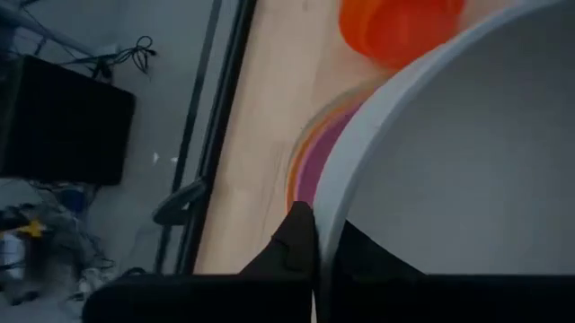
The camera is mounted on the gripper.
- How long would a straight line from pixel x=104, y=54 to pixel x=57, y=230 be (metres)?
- The vector from pixel x=104, y=54 to pixel x=57, y=230 has a length of 1.31 meters.
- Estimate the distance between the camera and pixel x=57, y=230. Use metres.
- The photo places pixel x=57, y=230 at a depth of 2.07 meters.
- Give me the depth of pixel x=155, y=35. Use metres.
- The photo places pixel x=155, y=35 at a depth of 1.89 meters.
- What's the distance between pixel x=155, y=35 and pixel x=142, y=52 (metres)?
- The actual distance between pixel x=155, y=35 and pixel x=142, y=52 is close to 0.14 meters.
